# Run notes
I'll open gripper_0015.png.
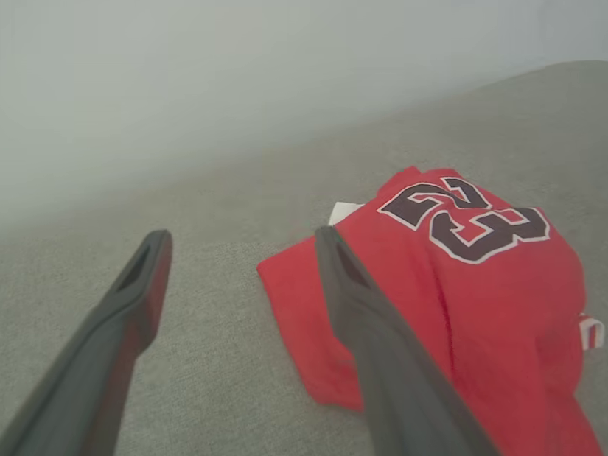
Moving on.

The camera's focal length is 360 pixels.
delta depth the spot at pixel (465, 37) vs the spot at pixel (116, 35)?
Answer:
23.6 centimeters.
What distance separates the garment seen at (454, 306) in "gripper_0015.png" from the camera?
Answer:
21.0 centimeters.
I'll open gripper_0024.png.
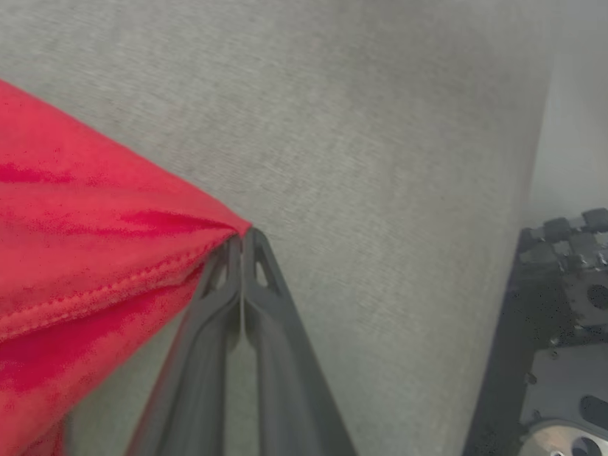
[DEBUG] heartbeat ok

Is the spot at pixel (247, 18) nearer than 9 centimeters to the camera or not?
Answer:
No.
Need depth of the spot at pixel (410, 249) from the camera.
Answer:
16.2 centimeters.
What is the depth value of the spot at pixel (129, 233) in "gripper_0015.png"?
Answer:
34.5 centimeters.
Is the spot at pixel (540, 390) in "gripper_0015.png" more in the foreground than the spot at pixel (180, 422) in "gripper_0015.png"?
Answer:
Yes.
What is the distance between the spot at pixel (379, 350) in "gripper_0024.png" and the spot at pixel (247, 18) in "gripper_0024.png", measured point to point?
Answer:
17.4 centimeters.
